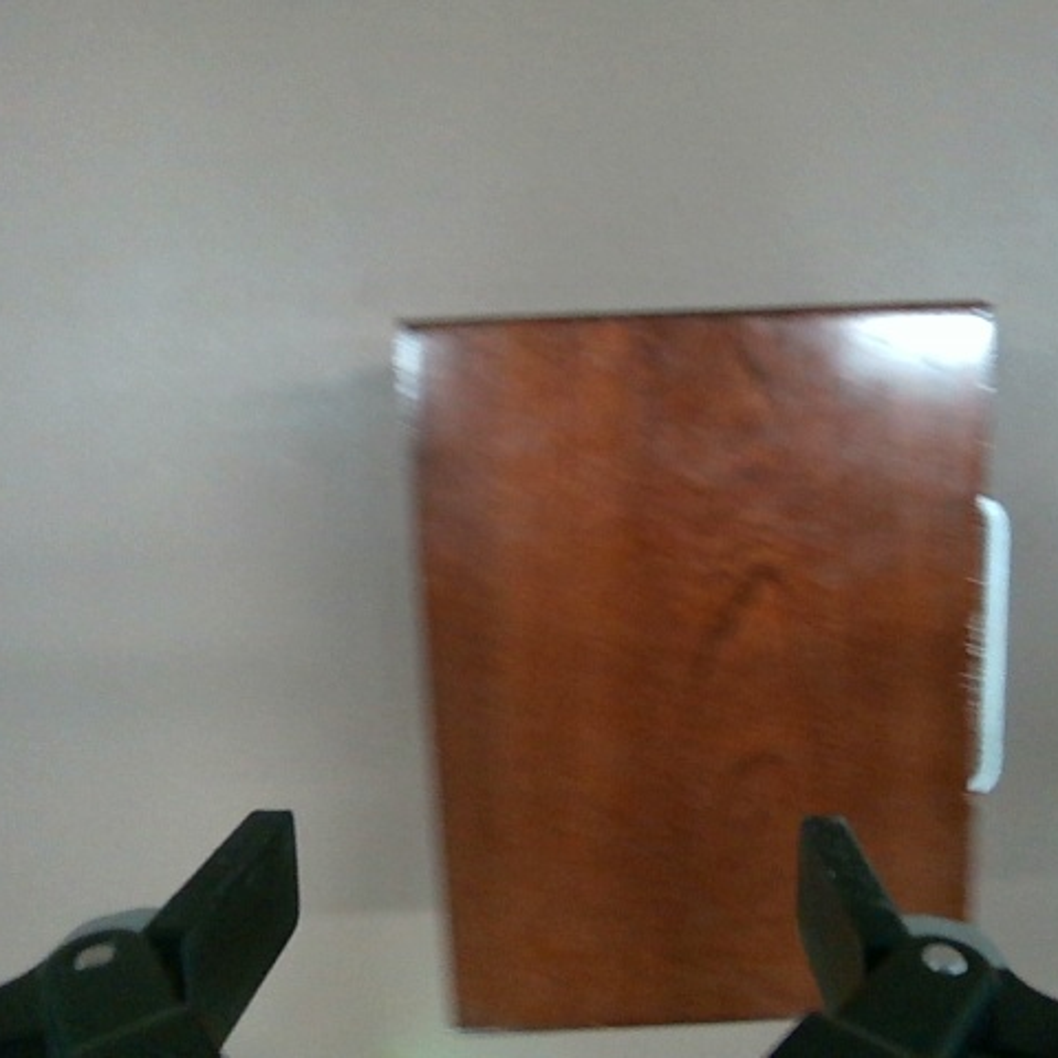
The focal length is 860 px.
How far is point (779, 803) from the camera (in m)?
0.403
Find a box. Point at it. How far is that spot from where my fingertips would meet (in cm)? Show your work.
Where the fingertips would meet: at (546, 861), depth ≈ 16.4 cm
Box: at (706, 664), depth ≈ 39.2 cm
Ahead = object depth - fingertip depth = 39.2 - 16.4 = 22.8 cm
Right of the fingertips ≈ 5.9 cm
Down from the fingertips ≈ -0.4 cm
Total distance = √(ahead² + right² + down²) = √(22.8² + 5.9² + (-0.4)²) = 23.6 cm
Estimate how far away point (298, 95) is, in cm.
55.1
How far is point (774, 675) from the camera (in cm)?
39.3
